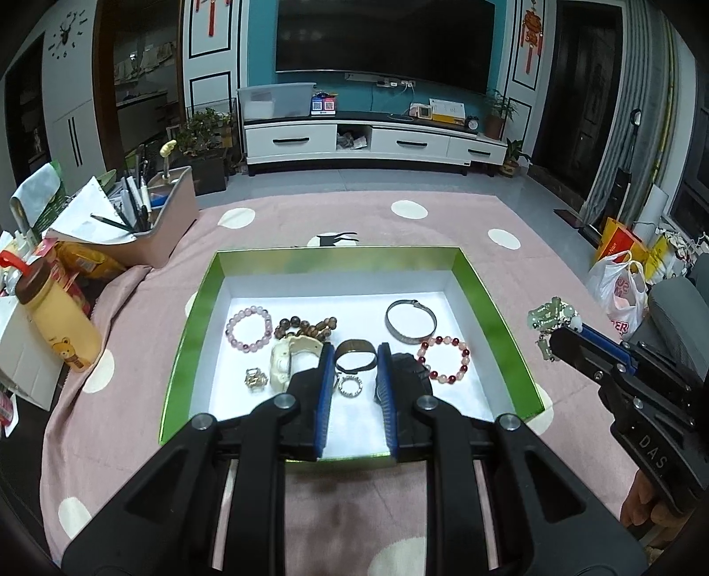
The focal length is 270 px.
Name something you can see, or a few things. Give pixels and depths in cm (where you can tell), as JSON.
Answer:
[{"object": "spotted cloth", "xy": [399, 222], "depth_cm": 46.5}, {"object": "small ring", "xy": [256, 379]}, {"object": "bangle", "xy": [410, 327]}, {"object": "bead bracelet", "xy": [249, 329]}, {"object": "watch", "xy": [288, 357], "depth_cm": 21.5}, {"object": "open box", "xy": [202, 310], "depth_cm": 22.3}]

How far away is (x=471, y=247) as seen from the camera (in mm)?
428

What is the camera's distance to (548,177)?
2.087m

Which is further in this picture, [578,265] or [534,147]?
[534,147]

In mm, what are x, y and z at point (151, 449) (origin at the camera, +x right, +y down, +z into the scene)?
(-189, 157, 163)

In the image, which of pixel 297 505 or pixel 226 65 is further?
pixel 226 65

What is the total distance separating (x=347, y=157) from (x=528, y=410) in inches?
72.31

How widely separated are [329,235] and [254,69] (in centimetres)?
183.6

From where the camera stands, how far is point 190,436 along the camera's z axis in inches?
2.21

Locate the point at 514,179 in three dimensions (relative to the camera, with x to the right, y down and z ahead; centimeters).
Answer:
(153.5, -97.0, 215.6)

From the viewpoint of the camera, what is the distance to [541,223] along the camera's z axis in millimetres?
1528

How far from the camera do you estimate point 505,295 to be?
1.139 ft

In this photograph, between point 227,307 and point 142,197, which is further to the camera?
point 142,197

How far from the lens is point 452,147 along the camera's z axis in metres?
1.779

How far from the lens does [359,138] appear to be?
5.697 ft

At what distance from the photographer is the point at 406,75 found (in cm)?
156.6

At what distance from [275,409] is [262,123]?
5.832 feet

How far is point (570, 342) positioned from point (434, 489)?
0.121 meters
